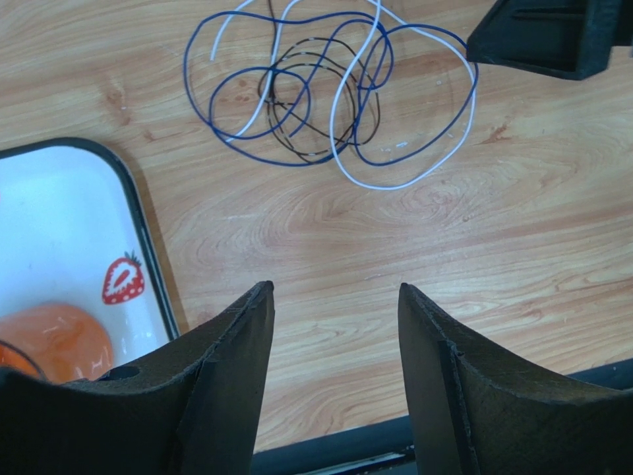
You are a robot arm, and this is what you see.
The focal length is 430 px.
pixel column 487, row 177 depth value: 12.7 in
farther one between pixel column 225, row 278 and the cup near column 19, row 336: pixel column 225, row 278
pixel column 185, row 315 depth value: 13.0 in
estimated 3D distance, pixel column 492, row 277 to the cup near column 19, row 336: 12.6 in
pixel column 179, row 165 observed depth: 12.6 in
